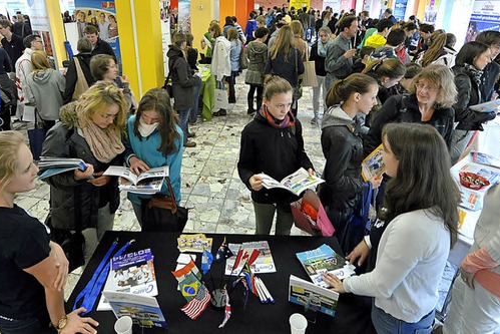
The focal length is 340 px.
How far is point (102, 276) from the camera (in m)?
1.68
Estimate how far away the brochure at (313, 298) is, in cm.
151.9
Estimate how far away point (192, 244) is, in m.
1.98
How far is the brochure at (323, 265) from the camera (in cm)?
182.8
